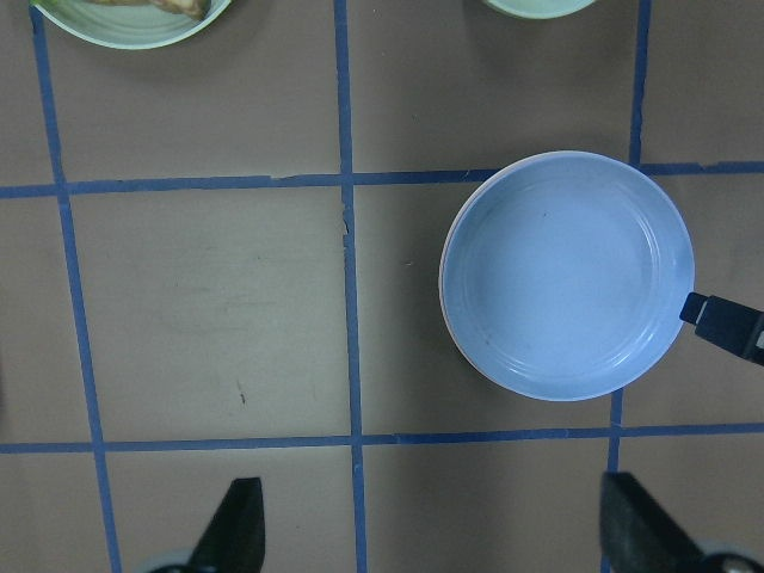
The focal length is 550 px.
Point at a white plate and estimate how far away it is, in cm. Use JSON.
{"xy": [568, 265], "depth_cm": 48.0}
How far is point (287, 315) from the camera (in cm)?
49.5
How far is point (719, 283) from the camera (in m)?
0.492
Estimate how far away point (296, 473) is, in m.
0.528
